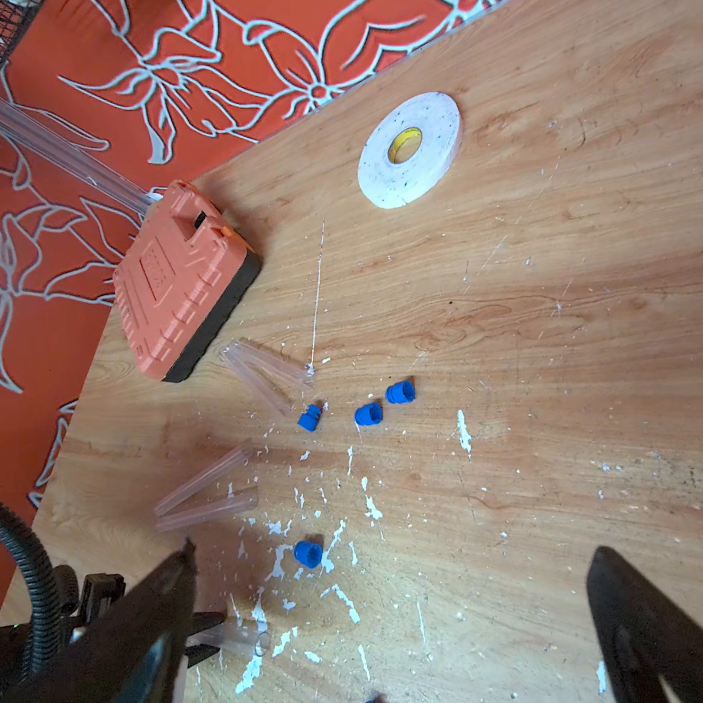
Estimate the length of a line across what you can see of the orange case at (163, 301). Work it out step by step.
Real size ≈ 19.1 cm
Edges: (132, 349), (221, 216)
Apparent size = √((221 − 132)² + (349 − 216)²) = 160 px
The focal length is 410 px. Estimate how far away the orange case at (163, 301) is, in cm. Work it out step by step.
Distance from the camera = focal length × real size ÷ apparent size = 410 × 19.1 ÷ 160 = 48.9 cm
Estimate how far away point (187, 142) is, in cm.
75.0
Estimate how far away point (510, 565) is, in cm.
24.5
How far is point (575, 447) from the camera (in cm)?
24.6
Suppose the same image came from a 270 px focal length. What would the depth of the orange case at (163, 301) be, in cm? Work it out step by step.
Distance from the camera = focal length × real size ÷ apparent size = 270 × 19.1 ÷ 160 = 32.2 cm
